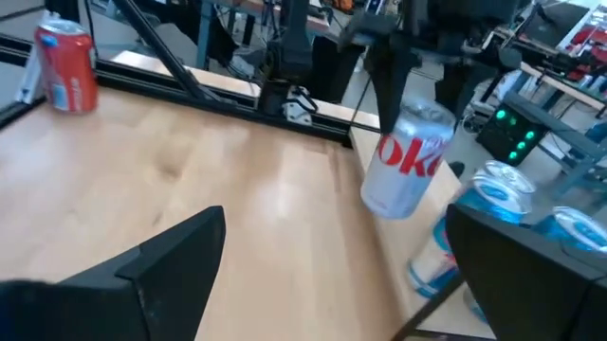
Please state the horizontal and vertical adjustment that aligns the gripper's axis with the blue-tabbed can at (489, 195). 151 mm to the right; 60 mm down
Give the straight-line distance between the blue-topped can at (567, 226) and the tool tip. 267 mm
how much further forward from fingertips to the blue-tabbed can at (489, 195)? 147 mm
